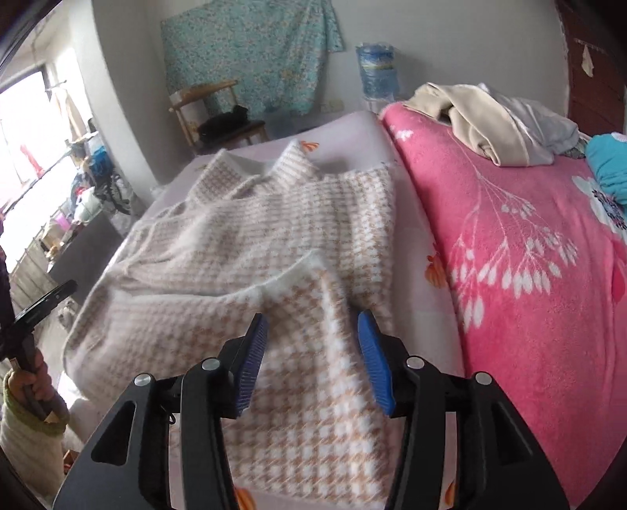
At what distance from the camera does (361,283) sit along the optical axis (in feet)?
0.619

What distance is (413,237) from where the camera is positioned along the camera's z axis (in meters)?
0.231

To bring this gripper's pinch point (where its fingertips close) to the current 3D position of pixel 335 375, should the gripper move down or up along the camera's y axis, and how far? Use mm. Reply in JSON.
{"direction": "down", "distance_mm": 42}

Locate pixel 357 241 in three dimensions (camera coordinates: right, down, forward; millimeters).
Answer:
(45, -18, 229)

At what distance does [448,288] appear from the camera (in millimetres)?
197

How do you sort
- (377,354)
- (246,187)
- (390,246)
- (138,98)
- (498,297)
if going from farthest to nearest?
1. (138,98)
2. (246,187)
3. (390,246)
4. (498,297)
5. (377,354)

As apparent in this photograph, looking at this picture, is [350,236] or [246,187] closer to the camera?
[350,236]

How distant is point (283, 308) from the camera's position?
0.192 meters

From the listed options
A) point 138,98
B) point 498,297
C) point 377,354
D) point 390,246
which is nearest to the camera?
point 377,354

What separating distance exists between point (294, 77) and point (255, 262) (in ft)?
5.527

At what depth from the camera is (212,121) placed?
1.060 m

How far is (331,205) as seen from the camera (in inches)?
10.51

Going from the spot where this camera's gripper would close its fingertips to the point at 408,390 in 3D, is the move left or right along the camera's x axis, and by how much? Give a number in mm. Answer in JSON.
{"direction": "right", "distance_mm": 31}

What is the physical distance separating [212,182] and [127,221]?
1.753 metres

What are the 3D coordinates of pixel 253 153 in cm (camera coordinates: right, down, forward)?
(-14.7, -27.3, 56.6)

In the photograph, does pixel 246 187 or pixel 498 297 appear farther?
pixel 246 187

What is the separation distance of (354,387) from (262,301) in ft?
0.335

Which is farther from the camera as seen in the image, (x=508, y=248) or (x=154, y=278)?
(x=154, y=278)

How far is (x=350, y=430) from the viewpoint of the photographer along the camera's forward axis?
4.90 inches

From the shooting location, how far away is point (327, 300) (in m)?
0.177

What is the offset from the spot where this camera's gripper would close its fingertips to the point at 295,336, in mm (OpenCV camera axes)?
(-13, 23, 52)

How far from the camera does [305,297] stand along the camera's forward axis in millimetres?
187

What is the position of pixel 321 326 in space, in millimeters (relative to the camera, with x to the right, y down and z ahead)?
(8, 50, 177)

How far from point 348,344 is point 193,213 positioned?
298mm

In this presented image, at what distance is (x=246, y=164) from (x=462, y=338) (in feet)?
1.428

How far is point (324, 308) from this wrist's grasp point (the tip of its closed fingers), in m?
0.050

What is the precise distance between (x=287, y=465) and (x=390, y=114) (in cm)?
64.5
